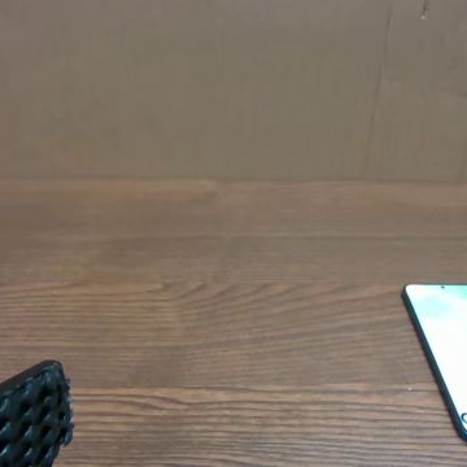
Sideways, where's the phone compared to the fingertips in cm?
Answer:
Right 15.7 centimeters.
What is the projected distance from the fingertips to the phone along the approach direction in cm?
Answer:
19.9 centimeters.
